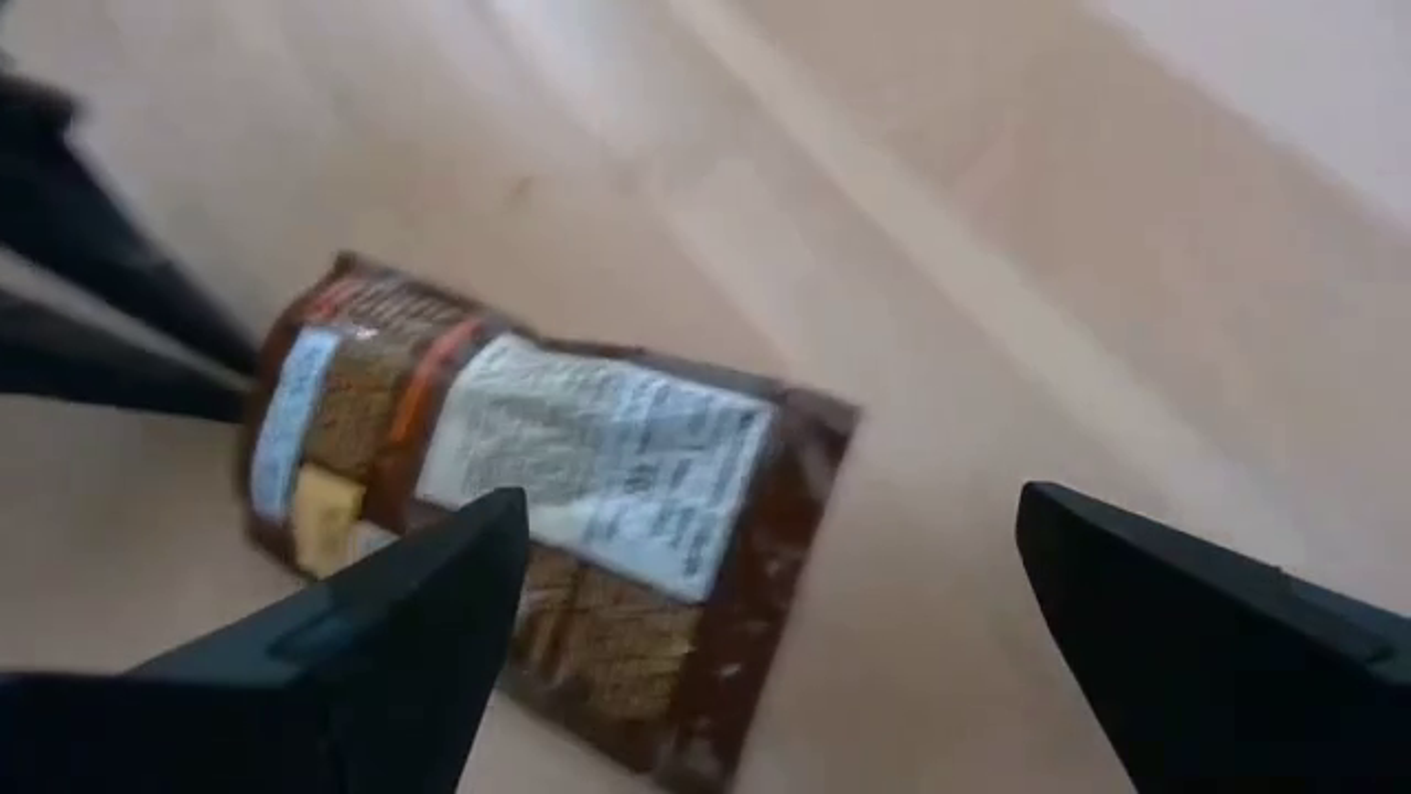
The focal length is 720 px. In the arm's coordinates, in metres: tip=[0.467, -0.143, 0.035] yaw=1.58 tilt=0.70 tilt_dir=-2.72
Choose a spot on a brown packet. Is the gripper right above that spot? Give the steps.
Brown packet: at (424, 404)
Where the gripper would land: (806, 531)
Error right in the picture ≈ -0.074 m
Error up in the picture ≈ 0.027 m
Picture right, in the arm's axes = (cos(yaw), sin(yaw)) = (cos(1.58), sin(1.58)) = (-0.009, 1.000)
Picture up, in the arm's axes = (-sin(yaw), cos(yaw)) = (-1.000, -0.009)
Move = error right * picture right + error up * picture up = -0.074 * (-0.009, 1.000) + 0.027 * (-1.000, -0.009) = (-0.026, -0.074) m
Goal = tip + move = (0.467, -0.143) + (-0.026, -0.074) = (0.441, -0.217) m
Length of the move = sqrt((-0.026)^2 + (-0.074)^2) = 0.078 m
Lined up (within 0.02 m)? 0.078 >= 0.02, so no
